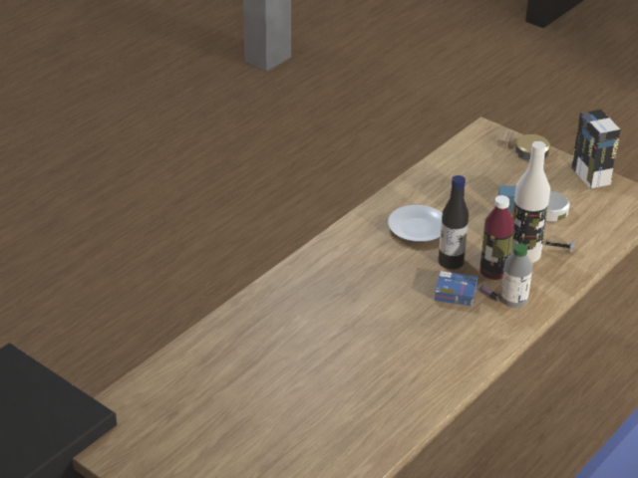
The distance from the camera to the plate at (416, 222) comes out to 317 cm.
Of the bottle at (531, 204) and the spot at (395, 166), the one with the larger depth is the spot at (395, 166).
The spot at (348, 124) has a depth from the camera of 509 cm.
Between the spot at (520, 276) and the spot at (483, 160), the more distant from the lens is the spot at (483, 160).
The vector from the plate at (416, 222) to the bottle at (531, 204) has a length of 32 cm.
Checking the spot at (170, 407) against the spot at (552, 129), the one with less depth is the spot at (170, 407).
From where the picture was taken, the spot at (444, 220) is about 297 cm away.
